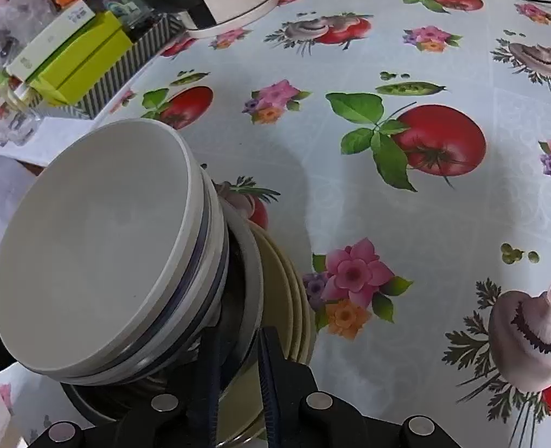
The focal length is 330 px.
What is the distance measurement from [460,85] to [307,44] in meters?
0.163

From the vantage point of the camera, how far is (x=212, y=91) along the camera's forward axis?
1.054ft

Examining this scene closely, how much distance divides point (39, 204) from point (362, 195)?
0.601 feet

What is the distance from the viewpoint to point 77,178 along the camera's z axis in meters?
0.139

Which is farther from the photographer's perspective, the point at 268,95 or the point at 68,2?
the point at 68,2

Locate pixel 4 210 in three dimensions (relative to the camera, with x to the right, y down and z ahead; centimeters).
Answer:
(-88.6, -6.6, 83.7)

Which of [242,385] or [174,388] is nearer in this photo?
[174,388]

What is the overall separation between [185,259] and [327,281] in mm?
107

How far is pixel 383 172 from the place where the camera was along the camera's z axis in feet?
0.678

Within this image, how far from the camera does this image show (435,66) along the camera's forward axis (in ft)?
0.786

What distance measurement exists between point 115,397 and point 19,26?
84.1cm

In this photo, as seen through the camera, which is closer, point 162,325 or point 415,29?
point 162,325

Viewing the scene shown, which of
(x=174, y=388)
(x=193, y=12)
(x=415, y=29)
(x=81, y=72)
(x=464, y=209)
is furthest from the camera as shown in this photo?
(x=81, y=72)

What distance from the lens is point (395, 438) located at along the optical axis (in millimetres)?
65

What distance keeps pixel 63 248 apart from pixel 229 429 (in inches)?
4.51

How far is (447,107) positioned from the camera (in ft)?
0.706

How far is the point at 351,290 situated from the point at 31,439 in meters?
0.293

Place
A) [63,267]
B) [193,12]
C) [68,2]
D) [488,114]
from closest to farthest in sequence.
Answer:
[63,267]
[488,114]
[193,12]
[68,2]

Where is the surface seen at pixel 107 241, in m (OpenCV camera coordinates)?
(-0.073, 0.007, 0.132)

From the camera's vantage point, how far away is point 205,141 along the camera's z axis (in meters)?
0.283

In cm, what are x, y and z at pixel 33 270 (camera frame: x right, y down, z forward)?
(-11.2, 2.0, 12.5)

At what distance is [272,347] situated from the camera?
0.101m

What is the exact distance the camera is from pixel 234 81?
1.042 ft
